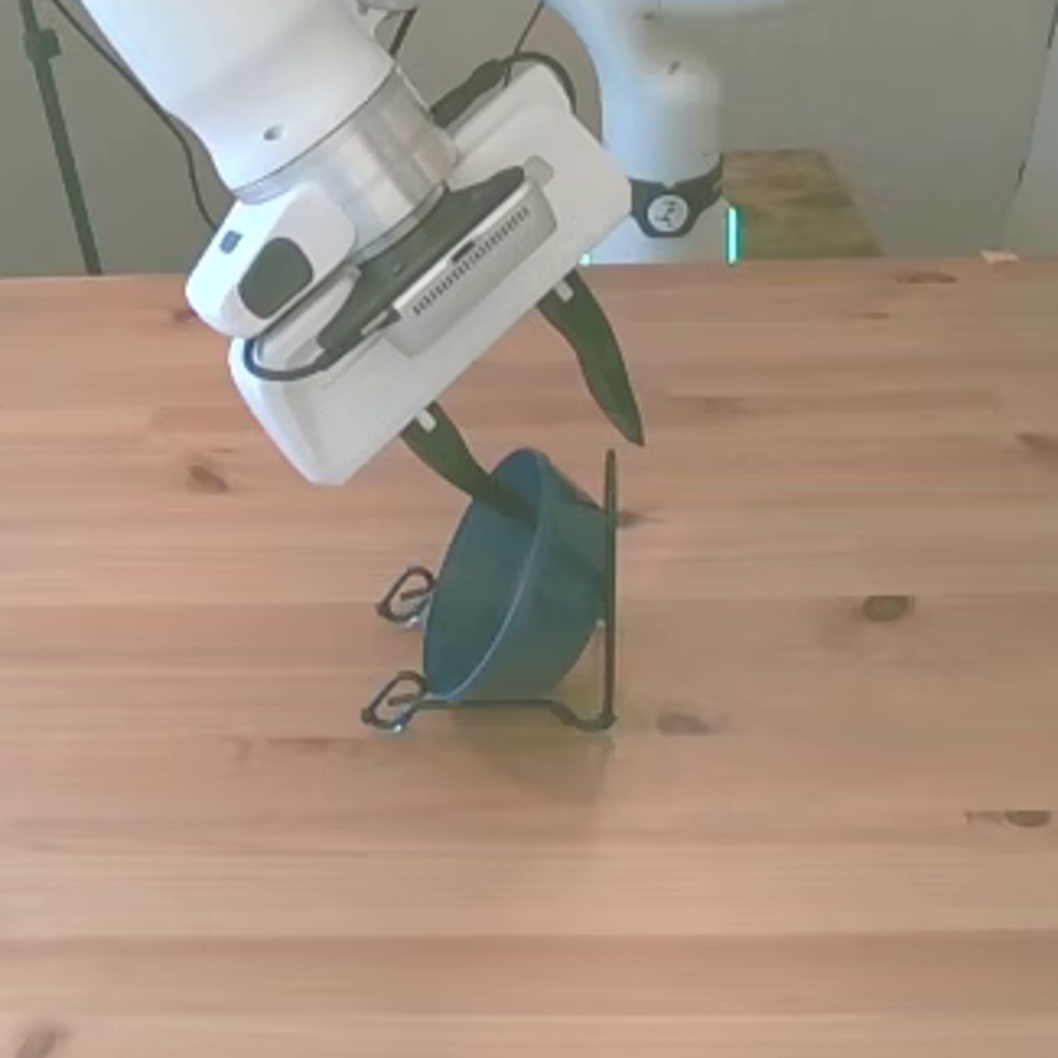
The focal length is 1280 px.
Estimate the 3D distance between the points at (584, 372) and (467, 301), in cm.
8.5
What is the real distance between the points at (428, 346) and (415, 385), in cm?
1.8
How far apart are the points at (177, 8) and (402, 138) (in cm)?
10.0
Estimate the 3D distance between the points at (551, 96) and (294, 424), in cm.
18.8
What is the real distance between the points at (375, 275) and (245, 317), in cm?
6.3
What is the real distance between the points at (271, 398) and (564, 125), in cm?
17.7
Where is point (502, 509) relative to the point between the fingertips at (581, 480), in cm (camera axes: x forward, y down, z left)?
-2.8, 1.1, 3.9
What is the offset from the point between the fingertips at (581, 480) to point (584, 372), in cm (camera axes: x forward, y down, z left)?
-0.8, -5.3, -0.1
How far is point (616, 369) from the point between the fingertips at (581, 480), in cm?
5.9
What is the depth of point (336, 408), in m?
0.547
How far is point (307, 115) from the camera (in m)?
0.495
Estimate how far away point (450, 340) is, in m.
0.563
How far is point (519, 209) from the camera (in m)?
0.565
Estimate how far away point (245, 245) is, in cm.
51.7
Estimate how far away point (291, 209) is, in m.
0.504
